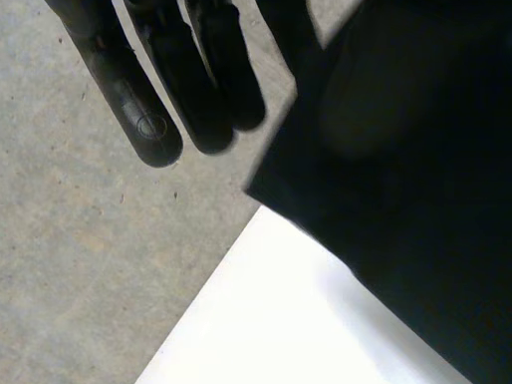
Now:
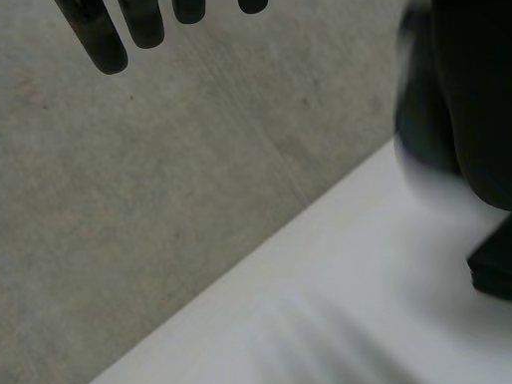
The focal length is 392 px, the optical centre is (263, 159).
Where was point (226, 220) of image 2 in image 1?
[230, 160]
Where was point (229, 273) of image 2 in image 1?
[253, 221]
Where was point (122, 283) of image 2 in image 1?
[128, 269]
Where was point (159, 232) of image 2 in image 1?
[153, 197]
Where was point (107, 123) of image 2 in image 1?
[40, 81]
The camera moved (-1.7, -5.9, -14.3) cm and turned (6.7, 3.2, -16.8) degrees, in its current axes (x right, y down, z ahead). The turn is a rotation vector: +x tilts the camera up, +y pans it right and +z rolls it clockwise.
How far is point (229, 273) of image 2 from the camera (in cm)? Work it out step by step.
Same point in image 1: (253, 221)
Lens distortion: small
Corrected for the turn = (253, 221) rotated by (-6.7, -3.2, 16.8) degrees = (206, 260)
Disparity in x = 206 − 229 = -23 px
Pixels from centre = 206 − 263 = -57 px
Depth = (focal length × move right − pixels from centre × move ahead) ÷ disparity = (392 × (-1.7) − (-57) × (-14.3)) ÷ (-23) = (-666.4 − 815.1) ÷ (-23) = -1481.5 ÷ (-23) = 64.4 cm
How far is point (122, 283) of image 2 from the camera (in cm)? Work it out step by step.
Same point in image 1: (128, 269)
Lens distortion: small
Corrected for the turn = (128, 269) rotated by (-6.7, -3.2, 16.8) degrees = (63, 272)
Disparity in x = 63 − 122 = -59 px
Pixels from centre = 63 − 263 = -200 px
Depth = (focal length × move right − pixels from centre × move ahead) ÷ disparity = (392 × (-1.7) − (-200) × (-14.3)) ÷ (-59) = (-666.4 − 2860) ÷ (-59) = -3526.4 ÷ (-59) = 59.8 cm
